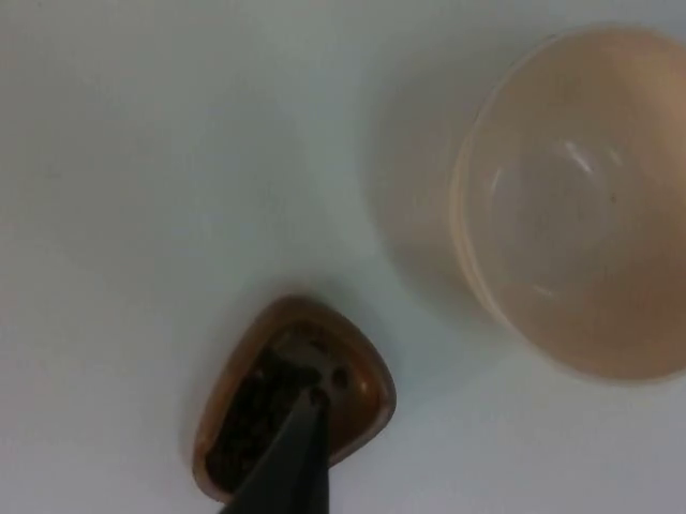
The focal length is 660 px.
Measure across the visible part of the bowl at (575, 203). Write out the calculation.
Real size ~ 13.7 cm
Edges: (568, 34), (568, 366)
Size in the image = 366 - 34 = 332 px
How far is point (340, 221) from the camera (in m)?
0.310
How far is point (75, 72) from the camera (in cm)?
29.0
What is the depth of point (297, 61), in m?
0.309
